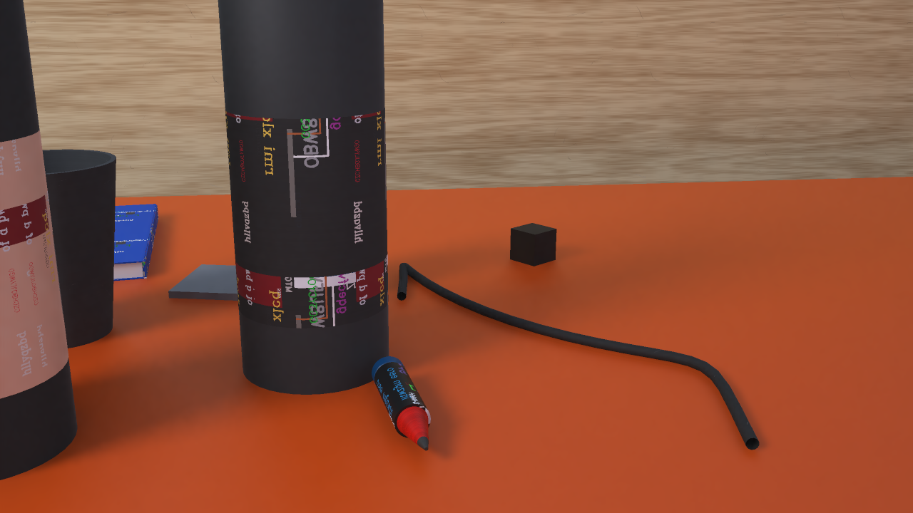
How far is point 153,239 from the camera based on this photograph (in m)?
0.805

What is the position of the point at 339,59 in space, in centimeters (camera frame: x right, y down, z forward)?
(-6.0, -10.1, 46.0)

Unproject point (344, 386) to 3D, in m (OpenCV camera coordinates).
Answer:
(-0.064, 0.074, 0.511)

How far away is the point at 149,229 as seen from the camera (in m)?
0.789

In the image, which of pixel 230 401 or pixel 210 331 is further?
pixel 210 331

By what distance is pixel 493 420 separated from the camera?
0.477 m

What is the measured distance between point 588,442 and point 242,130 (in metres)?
0.242

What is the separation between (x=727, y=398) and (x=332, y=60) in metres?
0.279

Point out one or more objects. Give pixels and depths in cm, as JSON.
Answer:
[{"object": "cube", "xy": [533, 244], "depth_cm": 73.7}]

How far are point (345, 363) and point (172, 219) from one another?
1.460 feet

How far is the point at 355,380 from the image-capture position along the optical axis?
514 millimetres

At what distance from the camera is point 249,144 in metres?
0.473

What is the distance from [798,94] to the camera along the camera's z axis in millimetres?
1222

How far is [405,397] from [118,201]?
606mm

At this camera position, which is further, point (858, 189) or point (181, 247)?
point (858, 189)

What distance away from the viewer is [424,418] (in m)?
0.448

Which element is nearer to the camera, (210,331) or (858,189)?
(210,331)

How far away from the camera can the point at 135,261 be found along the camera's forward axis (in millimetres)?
699
